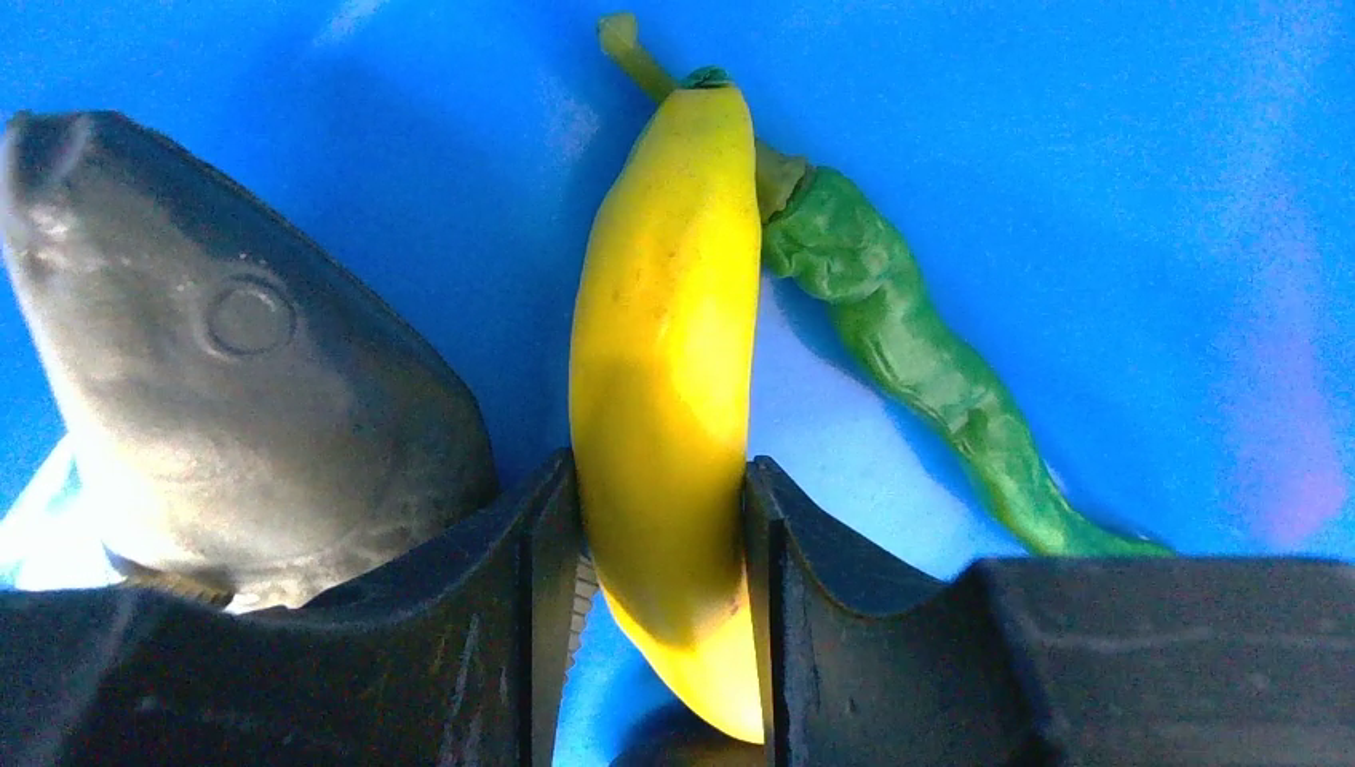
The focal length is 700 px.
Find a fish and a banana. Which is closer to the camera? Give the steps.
Fish: at (275, 419), depth ≈ 8.6 cm
Banana: at (665, 304), depth ≈ 11.2 cm
Compare the depths: 8.6 < 11.2
Answer: fish
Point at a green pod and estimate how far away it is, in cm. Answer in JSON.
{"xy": [834, 246], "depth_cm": 13.6}
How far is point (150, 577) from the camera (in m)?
0.091
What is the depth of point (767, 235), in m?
0.136
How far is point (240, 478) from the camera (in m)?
0.087
